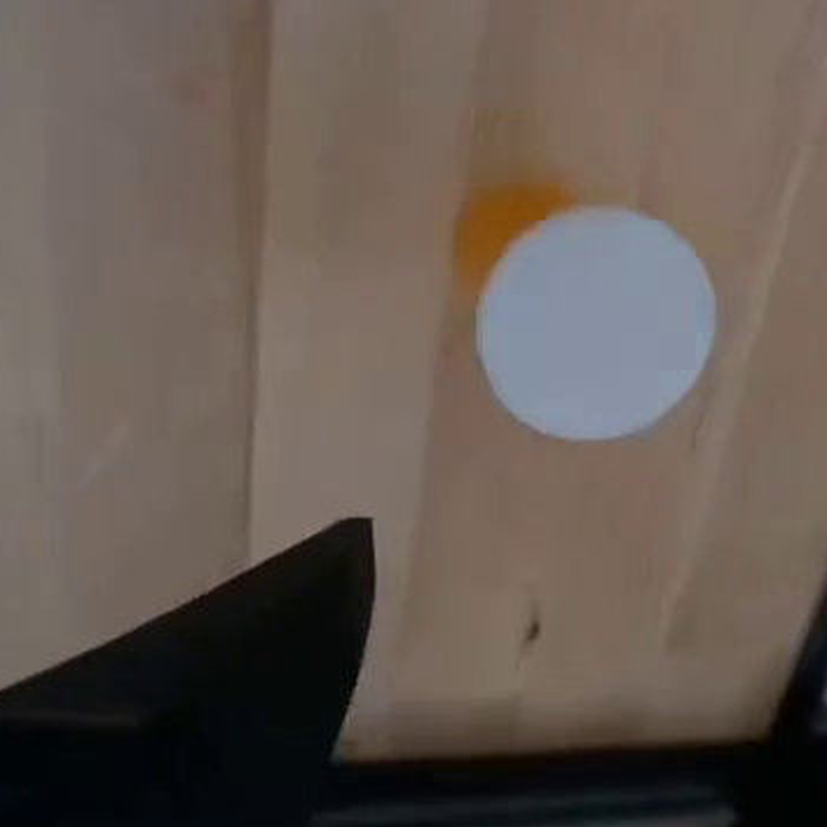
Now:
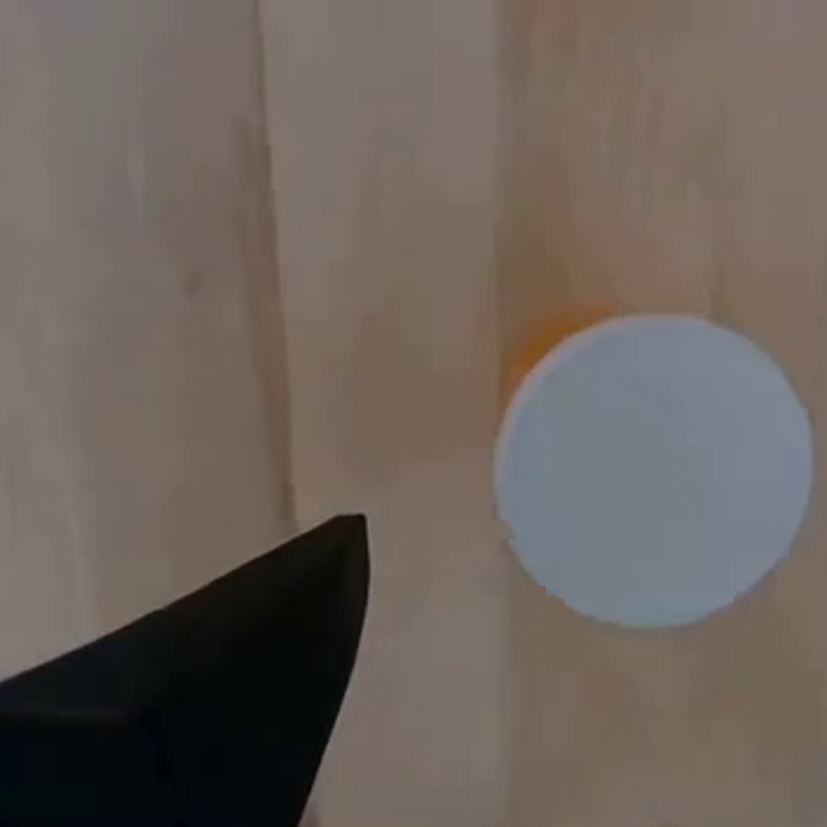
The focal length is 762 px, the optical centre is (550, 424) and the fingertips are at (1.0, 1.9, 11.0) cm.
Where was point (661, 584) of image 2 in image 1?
[593, 413]
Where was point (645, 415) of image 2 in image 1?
[599, 287]
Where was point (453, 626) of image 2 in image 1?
[388, 419]
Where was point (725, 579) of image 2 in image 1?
[633, 413]
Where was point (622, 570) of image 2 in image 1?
[565, 397]
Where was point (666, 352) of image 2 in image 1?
[622, 240]
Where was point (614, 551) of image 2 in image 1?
[563, 383]
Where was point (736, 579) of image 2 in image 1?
[640, 415]
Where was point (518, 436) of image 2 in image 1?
[502, 299]
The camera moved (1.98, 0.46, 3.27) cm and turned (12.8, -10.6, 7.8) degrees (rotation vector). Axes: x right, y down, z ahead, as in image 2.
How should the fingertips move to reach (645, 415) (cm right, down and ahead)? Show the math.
In image 1: (599, 287)
Lens distortion: small
With the camera's turn undone = (599, 287) rotated by (-12.8, 10.6, -7.8) degrees = (734, 442)
Disparity in x = 734 − 645 = 89 px
Pixels from centre = 734 − 550 = 184 px
Depth = (focal length × move right − pixels from centre × move ahead) / disparity = (762 × 1.98 − 184 × 3.27) / 89 = (1508.76 − 601.68) / 89 = 907.08 / 89 = 10.2 cm
Right of the camera = (x − centre x) × depth / focal length = (645 − 550) × 10.2 / 762 = 1.3 cm
Down from the camera = (y − centre y) × depth / focal length = (415 − 424) × 10.2 / 762 = -0.1 cm
Offset = (right, down, depth) − fingertips = (1.3, -0.1, 10.2) − (1.0, 1.9, 11.0) = (0.3, -2.0, -0.8) cm
If I closed now, would that point be between the fingertips? no
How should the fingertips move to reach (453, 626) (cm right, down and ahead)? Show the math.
In image 1: (388, 419)
Lens distortion: small
With the camera's turn undone = (388, 419) rotated by (-12.8, 10.6, -7.8) degrees = (542, 603)
Disparity in x = 542 − 453 = 89 px
Pixels from centre = 542 − 550 = -8 px
Depth = (focal length × move right − pixels from centre × move ahead) / disparity = (762 × 1.98 − (-8) × 3.27) / 89 = (1508.76 − (-26.16)) / 89 = 1534.92 / 89 = 17.2 cm
Right of the camera = (x − centre x) × depth / focal length = (453 − 550) × 17.2 / 762 = -2.2 cm
Down from the camera = (y − centre y) × depth / focal length = (626 − 424) × 17.2 / 762 = 4.6 cm
Offset = (right, down, depth) − fingertips = (-2.2, 4.6, 17.2) − (1.0, 1.9, 11.0) = (-3.2, 2.7, 6.2) cm
If I closed now, would that point be between the fingertips? no
